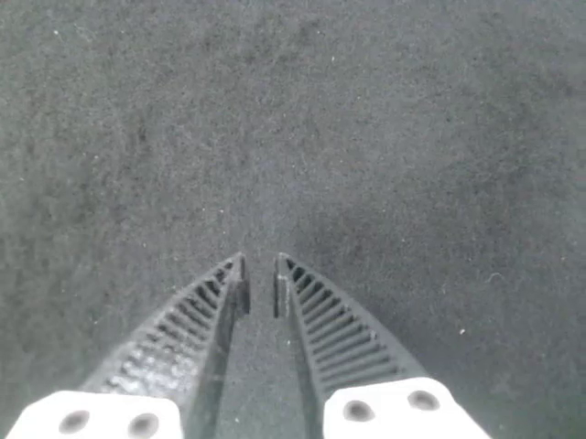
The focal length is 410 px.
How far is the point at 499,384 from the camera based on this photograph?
0.14 m

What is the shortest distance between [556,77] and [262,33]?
123 mm

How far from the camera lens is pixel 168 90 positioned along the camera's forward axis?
0.580 ft

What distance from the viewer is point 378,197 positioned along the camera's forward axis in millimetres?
162

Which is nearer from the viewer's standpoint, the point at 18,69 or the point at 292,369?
the point at 292,369

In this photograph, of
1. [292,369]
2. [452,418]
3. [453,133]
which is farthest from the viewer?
[453,133]

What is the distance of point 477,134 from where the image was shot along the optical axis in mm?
166

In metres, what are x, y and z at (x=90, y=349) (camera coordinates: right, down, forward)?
(-0.073, 0.050, 0.154)

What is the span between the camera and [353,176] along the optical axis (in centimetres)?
16.4

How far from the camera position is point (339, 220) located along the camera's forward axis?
0.16 metres

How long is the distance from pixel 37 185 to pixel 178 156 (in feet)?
0.20

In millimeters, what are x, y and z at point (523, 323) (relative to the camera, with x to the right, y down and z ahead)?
(84, 39, 150)

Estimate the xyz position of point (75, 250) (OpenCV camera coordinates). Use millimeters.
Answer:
(-83, 14, 164)

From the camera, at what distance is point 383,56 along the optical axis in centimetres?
17.6

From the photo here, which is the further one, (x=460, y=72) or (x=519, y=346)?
(x=460, y=72)

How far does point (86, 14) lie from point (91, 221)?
0.319 feet

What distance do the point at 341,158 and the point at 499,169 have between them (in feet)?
0.20

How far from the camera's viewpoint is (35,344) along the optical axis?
0.16 meters

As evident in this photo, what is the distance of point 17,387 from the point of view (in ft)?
0.50

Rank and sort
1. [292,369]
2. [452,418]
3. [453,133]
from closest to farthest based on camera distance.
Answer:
[452,418]
[292,369]
[453,133]

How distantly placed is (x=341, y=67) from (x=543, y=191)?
0.09 meters

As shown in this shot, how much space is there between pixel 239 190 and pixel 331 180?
1.45 inches

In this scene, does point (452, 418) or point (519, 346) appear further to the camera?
point (519, 346)
